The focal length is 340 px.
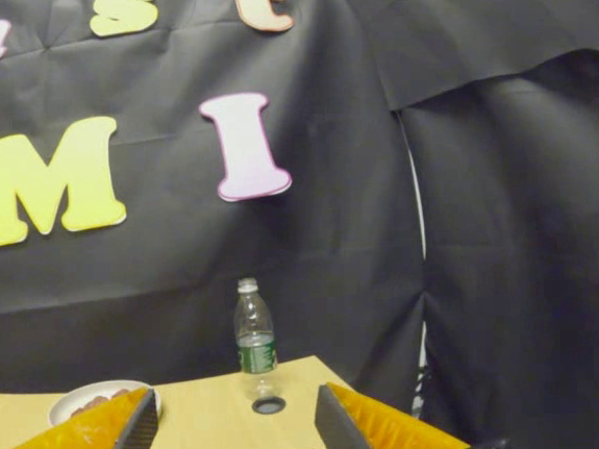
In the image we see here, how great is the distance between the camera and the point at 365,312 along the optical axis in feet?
2.697

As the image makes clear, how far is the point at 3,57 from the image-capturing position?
504mm

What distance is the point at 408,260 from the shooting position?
2.860 feet

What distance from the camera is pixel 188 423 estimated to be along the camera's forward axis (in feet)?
1.360

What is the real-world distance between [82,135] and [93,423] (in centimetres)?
75.8

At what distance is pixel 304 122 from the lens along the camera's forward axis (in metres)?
0.809

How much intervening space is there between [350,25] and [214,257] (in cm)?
91.6

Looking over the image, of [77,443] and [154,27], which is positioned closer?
[77,443]

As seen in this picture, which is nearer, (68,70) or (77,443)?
(77,443)

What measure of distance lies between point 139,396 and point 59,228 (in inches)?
25.71

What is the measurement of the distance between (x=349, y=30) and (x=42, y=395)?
137.1 cm

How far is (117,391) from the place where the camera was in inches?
18.72

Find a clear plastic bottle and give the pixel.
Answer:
(255, 338)

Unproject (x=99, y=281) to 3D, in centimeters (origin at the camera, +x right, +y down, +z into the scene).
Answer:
(-42.2, 13.2, 60.6)

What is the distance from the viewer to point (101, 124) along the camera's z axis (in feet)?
2.124

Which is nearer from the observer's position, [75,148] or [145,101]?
[75,148]

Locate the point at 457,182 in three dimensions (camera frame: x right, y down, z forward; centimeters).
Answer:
(40.1, -12.6, 76.6)

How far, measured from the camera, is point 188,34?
74.8 cm

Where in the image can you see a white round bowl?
[98,397]
